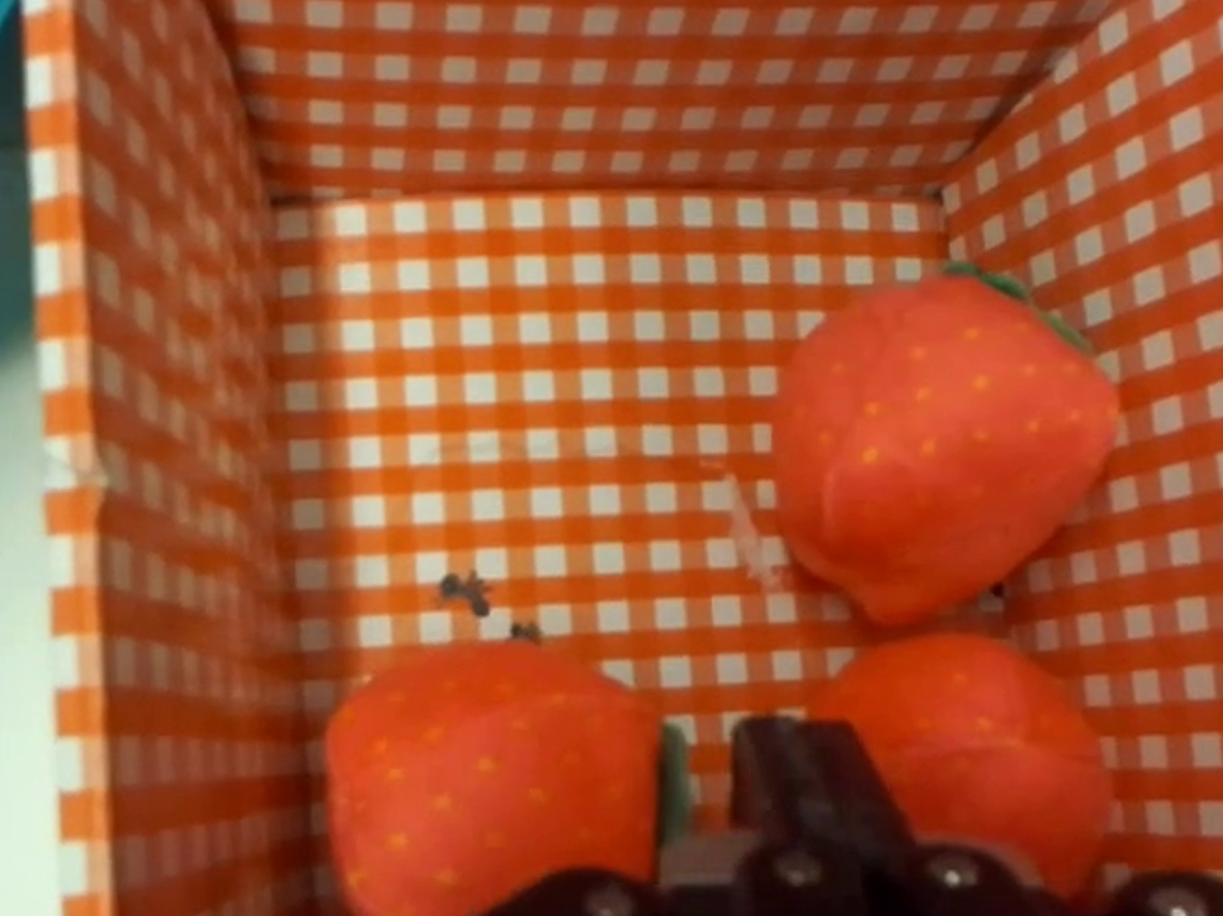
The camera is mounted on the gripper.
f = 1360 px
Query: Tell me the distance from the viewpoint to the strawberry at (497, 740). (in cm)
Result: 19.0
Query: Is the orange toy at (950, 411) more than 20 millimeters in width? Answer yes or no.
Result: Yes
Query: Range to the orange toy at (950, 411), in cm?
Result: 20.5
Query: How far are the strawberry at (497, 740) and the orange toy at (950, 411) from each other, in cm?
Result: 8.4
